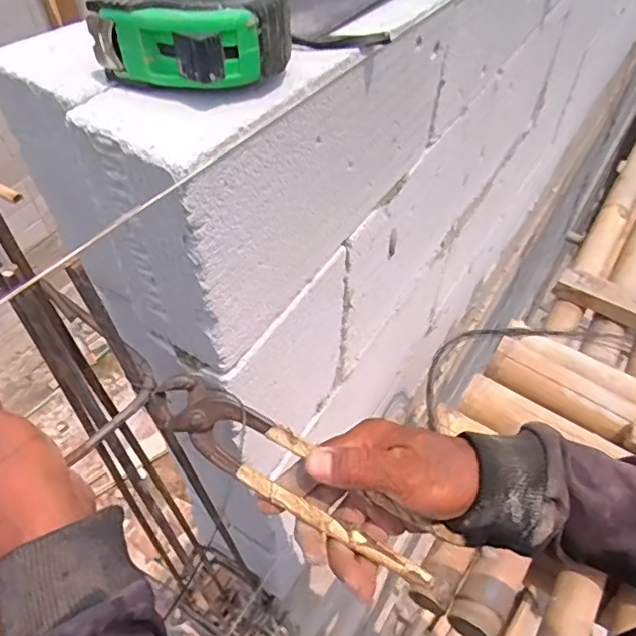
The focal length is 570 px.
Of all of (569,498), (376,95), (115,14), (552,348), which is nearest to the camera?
(115,14)

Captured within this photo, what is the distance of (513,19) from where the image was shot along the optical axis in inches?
23.37

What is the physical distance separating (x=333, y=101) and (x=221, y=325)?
14.7 centimetres

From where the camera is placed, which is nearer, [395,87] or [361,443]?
[361,443]

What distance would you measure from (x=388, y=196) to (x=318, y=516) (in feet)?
0.884

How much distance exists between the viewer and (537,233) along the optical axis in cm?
169.3

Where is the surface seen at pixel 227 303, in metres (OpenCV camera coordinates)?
(-0.053, -0.009, 0.332)

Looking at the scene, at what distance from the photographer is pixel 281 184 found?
32.3cm

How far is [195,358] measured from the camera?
1.216ft

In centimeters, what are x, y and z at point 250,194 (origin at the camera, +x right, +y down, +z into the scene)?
(-3.6, -6.6, 30.1)

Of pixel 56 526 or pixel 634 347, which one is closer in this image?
pixel 56 526

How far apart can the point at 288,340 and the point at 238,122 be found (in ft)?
0.668

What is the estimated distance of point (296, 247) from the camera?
38.0 cm

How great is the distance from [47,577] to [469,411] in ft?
1.984

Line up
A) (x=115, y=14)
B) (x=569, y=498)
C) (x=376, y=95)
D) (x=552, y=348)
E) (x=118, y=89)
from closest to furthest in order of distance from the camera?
1. (x=115, y=14)
2. (x=118, y=89)
3. (x=569, y=498)
4. (x=376, y=95)
5. (x=552, y=348)

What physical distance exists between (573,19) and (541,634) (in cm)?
85.2

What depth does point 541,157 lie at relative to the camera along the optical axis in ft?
4.032

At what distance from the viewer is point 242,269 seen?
1.076ft

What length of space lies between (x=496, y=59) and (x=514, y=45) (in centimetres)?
6.3

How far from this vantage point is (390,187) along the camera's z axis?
483mm

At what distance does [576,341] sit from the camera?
87.8 cm

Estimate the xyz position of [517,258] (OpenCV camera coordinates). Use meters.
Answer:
(0.557, -0.167, 1.591)
